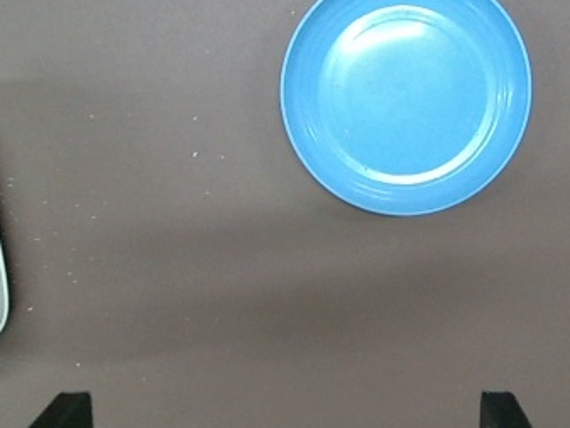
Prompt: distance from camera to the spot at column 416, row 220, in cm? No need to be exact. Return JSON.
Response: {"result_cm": 55}

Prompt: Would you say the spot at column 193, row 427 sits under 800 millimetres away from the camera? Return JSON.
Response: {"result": true}

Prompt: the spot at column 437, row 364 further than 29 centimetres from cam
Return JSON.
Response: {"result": true}

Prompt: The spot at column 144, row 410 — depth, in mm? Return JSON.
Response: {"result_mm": 604}

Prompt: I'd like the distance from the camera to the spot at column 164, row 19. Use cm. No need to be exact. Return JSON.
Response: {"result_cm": 53}

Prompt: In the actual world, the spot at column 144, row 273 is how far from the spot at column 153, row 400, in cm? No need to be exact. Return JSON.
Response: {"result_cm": 12}

